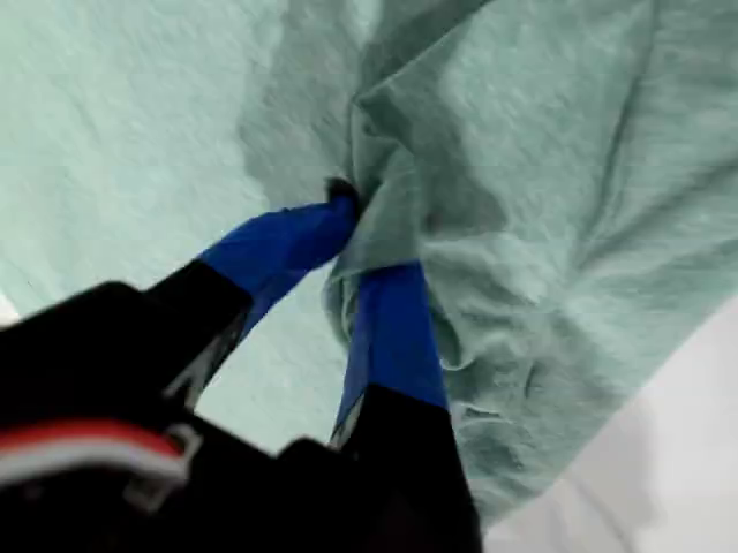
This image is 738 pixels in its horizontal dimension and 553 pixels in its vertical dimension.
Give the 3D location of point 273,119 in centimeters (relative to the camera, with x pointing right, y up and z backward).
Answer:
(-3.3, 5.8, -20.7)

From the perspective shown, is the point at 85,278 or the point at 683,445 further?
the point at 85,278

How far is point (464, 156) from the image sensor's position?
0.162 metres

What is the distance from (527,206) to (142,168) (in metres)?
0.166

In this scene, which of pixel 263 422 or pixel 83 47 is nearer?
pixel 83 47

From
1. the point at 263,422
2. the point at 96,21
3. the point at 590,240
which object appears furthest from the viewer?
the point at 263,422

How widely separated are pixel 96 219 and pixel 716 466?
0.929 feet

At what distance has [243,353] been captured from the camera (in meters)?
0.274

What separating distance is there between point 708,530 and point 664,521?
0.052ft

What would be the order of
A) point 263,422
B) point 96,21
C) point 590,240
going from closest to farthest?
point 590,240 < point 96,21 < point 263,422

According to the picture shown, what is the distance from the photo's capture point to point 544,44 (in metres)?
0.152

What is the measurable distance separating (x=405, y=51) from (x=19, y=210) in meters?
0.230

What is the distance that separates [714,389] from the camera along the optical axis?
0.640 feet

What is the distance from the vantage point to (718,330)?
0.597 ft

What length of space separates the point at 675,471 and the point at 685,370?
1.94 inches

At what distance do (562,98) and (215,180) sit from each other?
0.456 feet

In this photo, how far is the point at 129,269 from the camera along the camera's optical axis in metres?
0.281

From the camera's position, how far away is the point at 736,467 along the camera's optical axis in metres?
0.207

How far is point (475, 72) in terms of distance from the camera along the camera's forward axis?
0.160 metres

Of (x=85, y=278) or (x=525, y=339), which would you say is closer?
(x=525, y=339)

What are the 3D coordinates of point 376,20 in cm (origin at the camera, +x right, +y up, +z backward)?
(0.3, 7.6, -16.9)

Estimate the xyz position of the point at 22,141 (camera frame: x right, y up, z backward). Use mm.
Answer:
(-160, 63, -266)

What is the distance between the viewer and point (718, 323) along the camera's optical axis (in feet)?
0.592
